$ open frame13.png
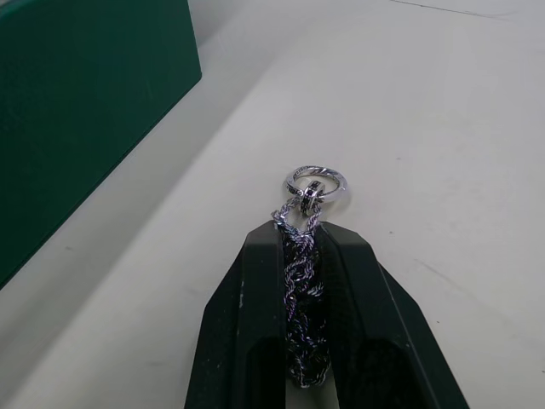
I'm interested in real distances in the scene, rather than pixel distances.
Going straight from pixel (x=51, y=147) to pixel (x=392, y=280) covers 0.108 m.
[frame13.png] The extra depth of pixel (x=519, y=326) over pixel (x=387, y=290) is 0.022 m.
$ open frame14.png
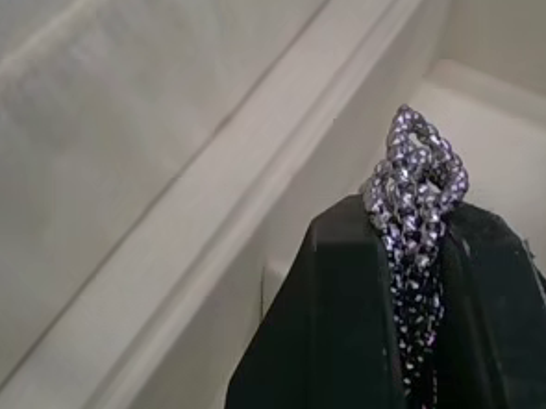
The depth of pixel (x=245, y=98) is 0.205 m.
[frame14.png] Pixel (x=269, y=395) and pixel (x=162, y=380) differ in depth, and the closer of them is pixel (x=269, y=395).
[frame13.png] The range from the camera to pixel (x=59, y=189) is 0.111 m.
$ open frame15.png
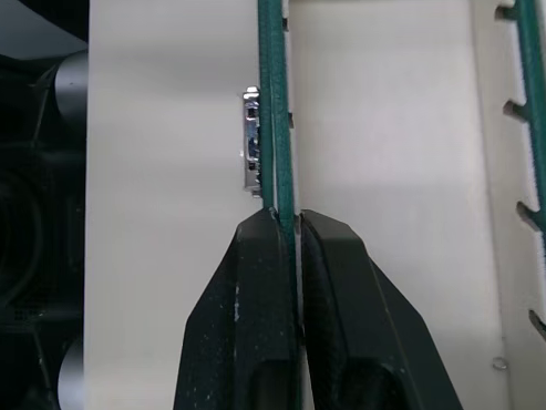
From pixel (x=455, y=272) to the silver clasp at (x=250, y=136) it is 0.084 m.
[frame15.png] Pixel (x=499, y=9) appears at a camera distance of 0.114 m.
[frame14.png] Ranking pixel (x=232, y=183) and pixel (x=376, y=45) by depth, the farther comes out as pixel (x=376, y=45).
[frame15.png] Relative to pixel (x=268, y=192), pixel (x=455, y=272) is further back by 0.046 m.
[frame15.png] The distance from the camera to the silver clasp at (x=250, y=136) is 0.112 m.
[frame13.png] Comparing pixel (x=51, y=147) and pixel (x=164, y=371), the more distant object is pixel (x=51, y=147).
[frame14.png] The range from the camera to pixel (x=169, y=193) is 0.186 m.
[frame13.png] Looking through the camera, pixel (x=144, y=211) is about 0.114 m away.
